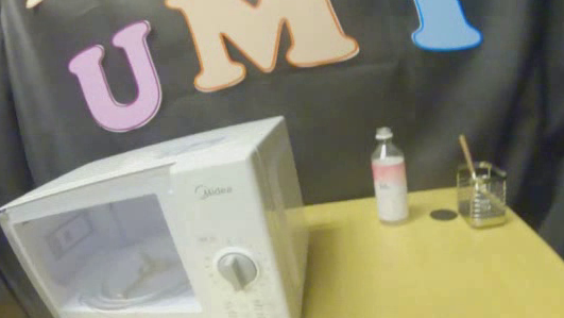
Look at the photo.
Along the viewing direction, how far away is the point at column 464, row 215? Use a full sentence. From where the picture was taken, the point at column 464, row 215 is about 56.8 cm away.
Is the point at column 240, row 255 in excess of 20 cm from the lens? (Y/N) Y
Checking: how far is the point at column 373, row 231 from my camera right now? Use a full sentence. The point at column 373, row 231 has a depth from the camera of 61.4 cm.
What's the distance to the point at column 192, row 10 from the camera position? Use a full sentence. The distance between the lens and the point at column 192, row 10 is 70.2 cm.
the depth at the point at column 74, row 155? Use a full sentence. The estimated depth of the point at column 74, row 155 from the camera is 86.8 cm.
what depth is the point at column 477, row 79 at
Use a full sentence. The depth of the point at column 477, row 79 is 64.5 cm.
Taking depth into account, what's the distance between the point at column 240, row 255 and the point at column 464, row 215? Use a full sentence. distance from the point at column 240, row 255 to the point at column 464, row 215 is roughly 45.8 cm
